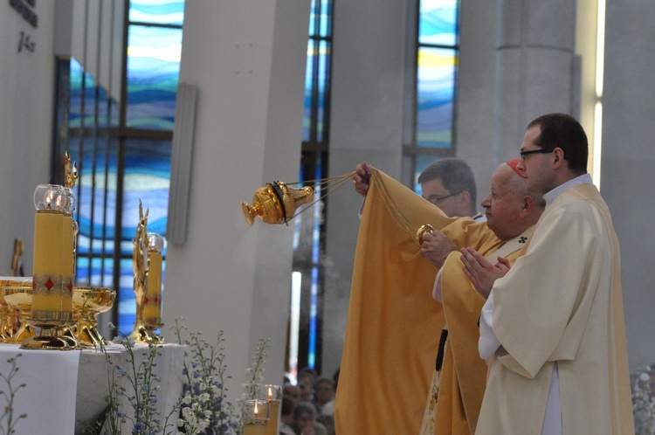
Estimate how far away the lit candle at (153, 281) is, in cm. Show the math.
Opposite edges: (154, 233), (152, 329)
Physical size ≈ 39.4 cm
Apparent size = √((154 − 152)² + (329 − 233)²) = 96 px
Focal length ≈ 1500 px
Distance from the camera = focal length × physical size / apparent size = 1500 × 39.4 / 96 = 615.6 cm
